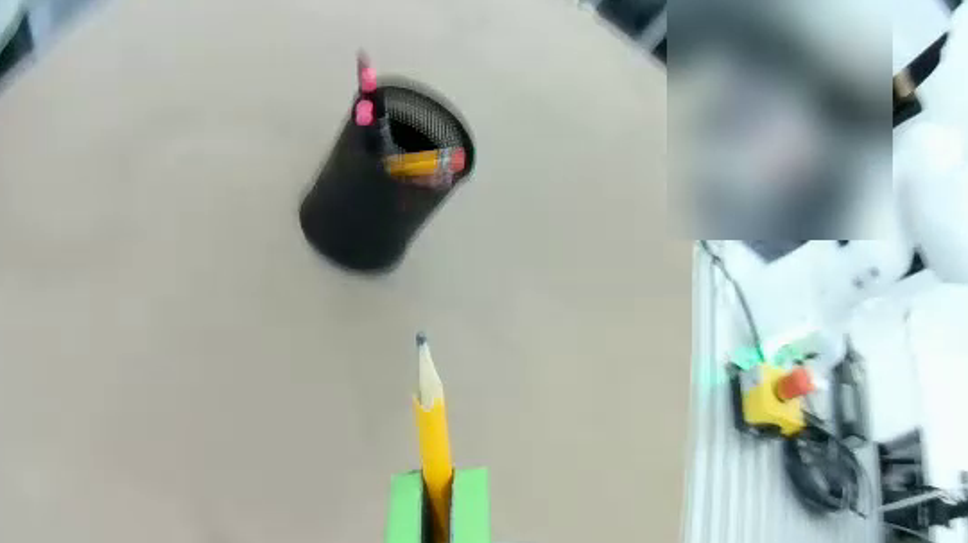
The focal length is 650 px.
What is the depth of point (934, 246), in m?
0.586
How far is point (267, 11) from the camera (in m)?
0.506
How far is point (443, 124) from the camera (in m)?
0.405
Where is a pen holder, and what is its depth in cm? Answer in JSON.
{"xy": [359, 214], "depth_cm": 38.8}
